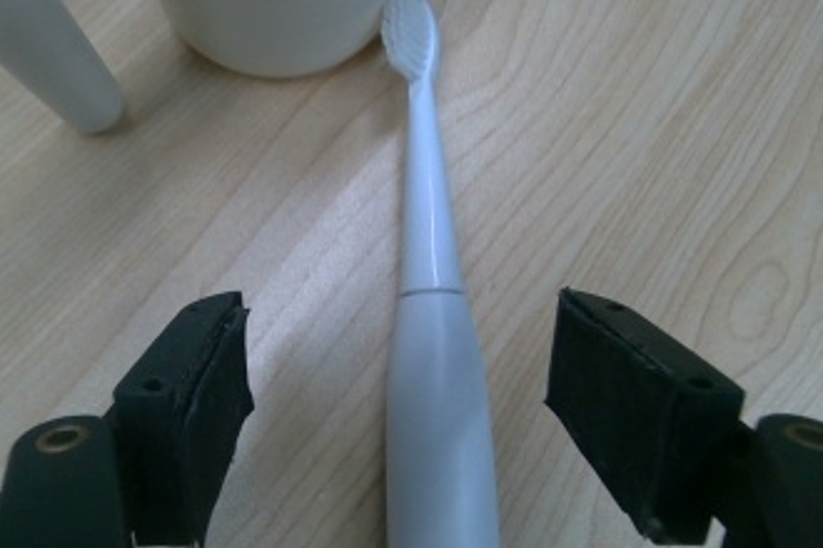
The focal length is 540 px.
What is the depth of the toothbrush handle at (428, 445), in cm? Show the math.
Physical size ≈ 2.4 cm
Opposite edges: (387, 447), (492, 443)
Size in the image = √((492 − 387)² + (447 − 443)²) = 105 px
Distance = focal length × physical size ÷ size in the image = 540 × 2.4 ÷ 105 = 12.3 cm
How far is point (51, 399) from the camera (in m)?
0.136
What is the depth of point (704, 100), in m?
0.156
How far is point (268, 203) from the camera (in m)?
0.147
